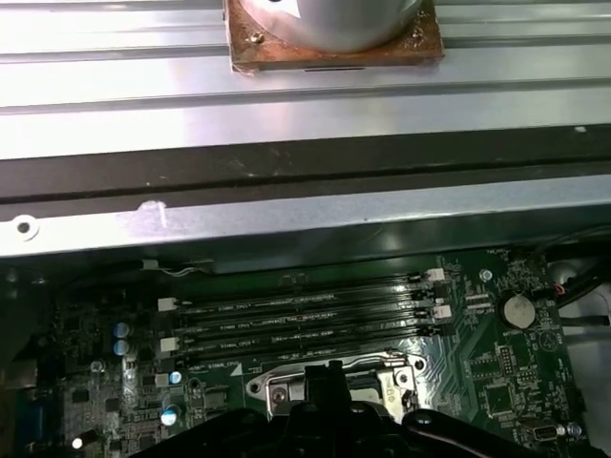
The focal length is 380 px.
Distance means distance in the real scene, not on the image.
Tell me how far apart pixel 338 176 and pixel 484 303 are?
0.193 metres

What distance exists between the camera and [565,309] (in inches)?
9.92

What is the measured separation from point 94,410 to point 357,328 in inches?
5.78

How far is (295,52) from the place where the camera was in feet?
0.874

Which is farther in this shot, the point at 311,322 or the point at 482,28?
the point at 482,28

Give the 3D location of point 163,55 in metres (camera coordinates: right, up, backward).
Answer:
(-0.098, 0.125, -0.264)

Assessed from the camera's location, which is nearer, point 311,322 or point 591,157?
point 591,157

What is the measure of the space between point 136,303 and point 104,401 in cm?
5.2

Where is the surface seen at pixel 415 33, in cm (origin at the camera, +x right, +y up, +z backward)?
(8.3, 14.8, -27.9)

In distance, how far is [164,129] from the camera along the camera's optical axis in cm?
25.3

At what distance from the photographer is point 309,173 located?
0.248ft

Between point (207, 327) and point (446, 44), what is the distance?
0.269 m

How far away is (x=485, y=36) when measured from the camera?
29.4 centimetres

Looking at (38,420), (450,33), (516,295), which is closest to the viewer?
(38,420)

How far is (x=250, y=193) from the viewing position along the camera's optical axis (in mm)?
75

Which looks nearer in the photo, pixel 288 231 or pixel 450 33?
pixel 288 231

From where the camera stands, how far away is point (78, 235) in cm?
7.0

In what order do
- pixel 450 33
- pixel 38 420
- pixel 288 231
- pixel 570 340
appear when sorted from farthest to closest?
pixel 450 33, pixel 570 340, pixel 38 420, pixel 288 231

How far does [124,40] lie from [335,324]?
0.241m

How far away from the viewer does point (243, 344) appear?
21.0 centimetres

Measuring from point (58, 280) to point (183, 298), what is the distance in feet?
0.212

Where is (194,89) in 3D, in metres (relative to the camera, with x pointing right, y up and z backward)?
(-0.076, 0.100, -0.261)

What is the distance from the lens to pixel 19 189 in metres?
0.070
